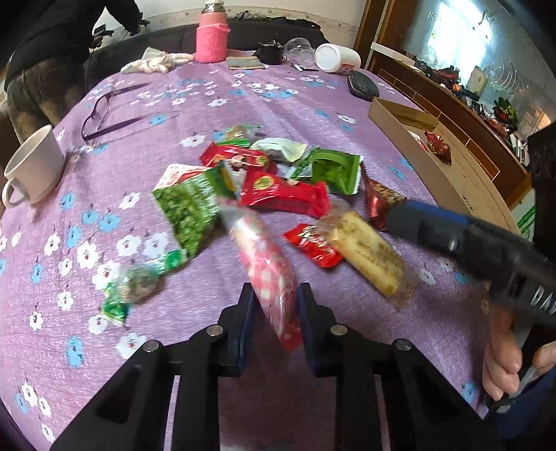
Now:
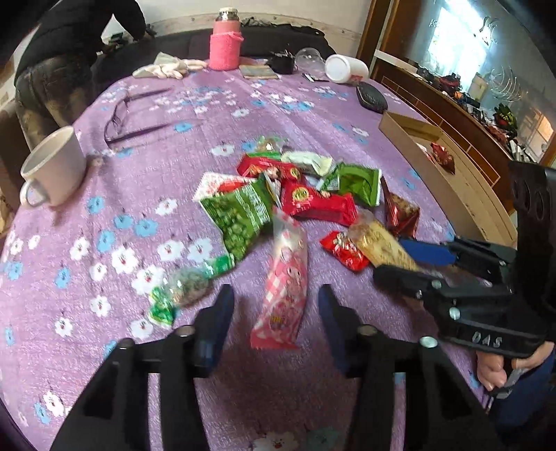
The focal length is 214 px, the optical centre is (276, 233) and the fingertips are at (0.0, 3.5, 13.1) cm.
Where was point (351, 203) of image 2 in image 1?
[324, 191]
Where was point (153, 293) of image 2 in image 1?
[108, 289]
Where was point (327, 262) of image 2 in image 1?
[292, 258]
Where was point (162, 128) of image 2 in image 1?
[137, 122]
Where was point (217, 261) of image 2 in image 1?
[168, 257]
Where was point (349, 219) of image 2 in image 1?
[319, 210]
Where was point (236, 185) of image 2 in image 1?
[192, 175]
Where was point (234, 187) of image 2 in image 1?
[188, 177]
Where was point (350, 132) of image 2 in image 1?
[334, 119]
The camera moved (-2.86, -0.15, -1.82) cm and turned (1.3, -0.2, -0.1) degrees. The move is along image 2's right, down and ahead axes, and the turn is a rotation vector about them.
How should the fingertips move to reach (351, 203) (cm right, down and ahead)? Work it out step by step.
Same point in image 1: (324, 191)
Lens distortion: too large to triangulate
Depth by eye ~ 18.5 cm
Right of the camera ~ 6.8 cm
Down from the camera ~ -2.8 cm
Offset = (right, down, depth) - fingertips = (6.8, -2.8, 18.5) - (0.0, 3.5, 13.1) = (6.8, -6.3, 5.4) cm
Between the fingers? no
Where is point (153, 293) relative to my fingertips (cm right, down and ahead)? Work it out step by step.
Same point in image 1: (108, 289)
Lens distortion: too large to triangulate
Depth by eye ~ 12.4 cm
Right of the camera ~ -8.3 cm
Down from the camera ~ 4.1 cm
Offset = (right, down, depth) - fingertips = (-8.3, 4.1, 12.4) - (0.0, 3.5, 13.1) = (-8.3, 0.6, -0.7) cm
Between the fingers? no
